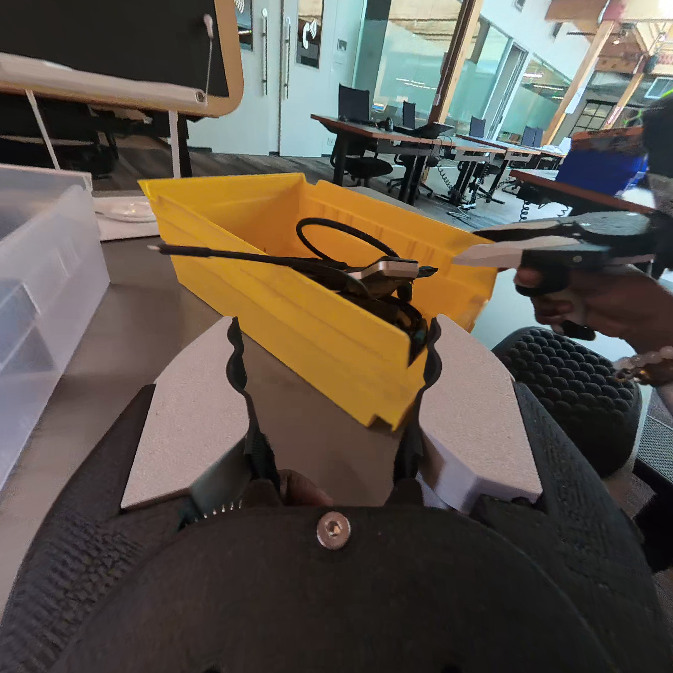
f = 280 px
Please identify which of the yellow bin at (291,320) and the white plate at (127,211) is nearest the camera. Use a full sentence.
Out of the yellow bin at (291,320) and the white plate at (127,211), closest to the camera is the yellow bin.
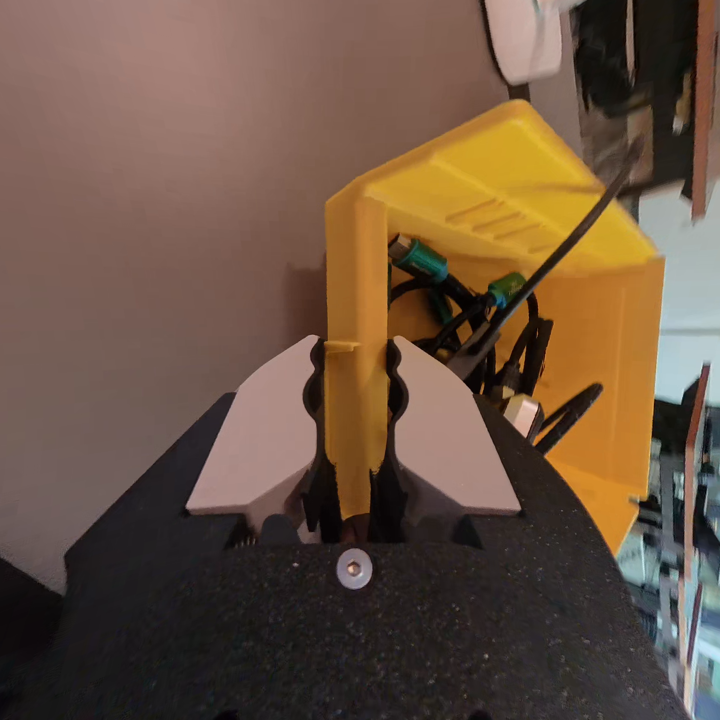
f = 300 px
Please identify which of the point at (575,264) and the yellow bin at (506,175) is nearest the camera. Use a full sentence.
Out of the point at (575,264) and the yellow bin at (506,175), closest to the camera is the yellow bin at (506,175).
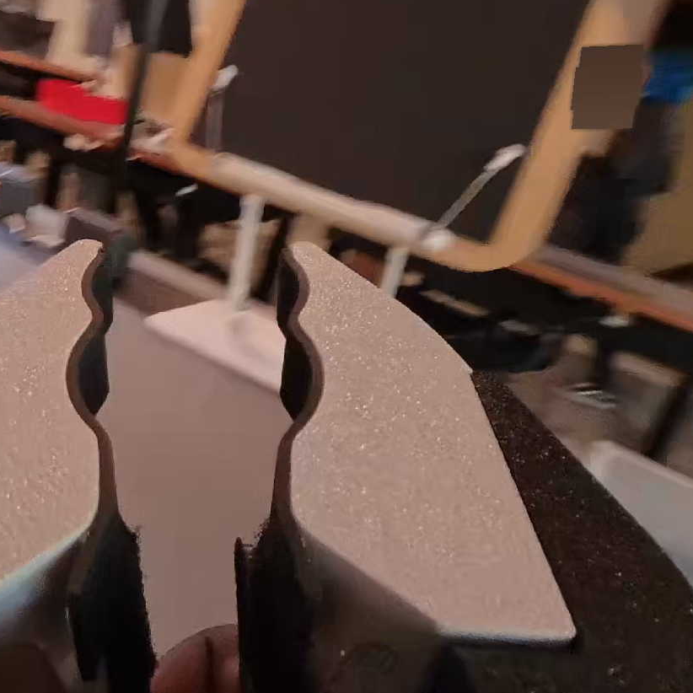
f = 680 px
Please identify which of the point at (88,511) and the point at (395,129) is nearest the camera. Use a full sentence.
Out of the point at (88,511) and the point at (395,129), closest to the camera is the point at (88,511).
